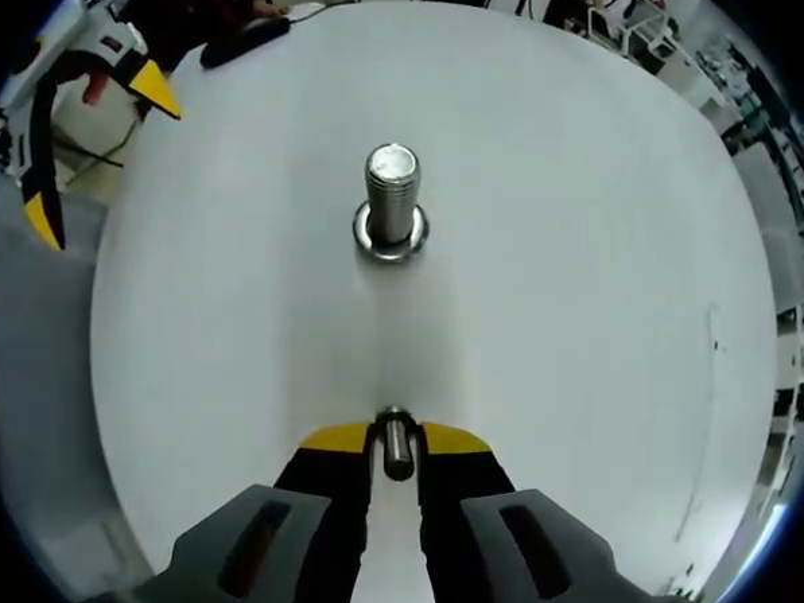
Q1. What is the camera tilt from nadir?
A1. 11°.

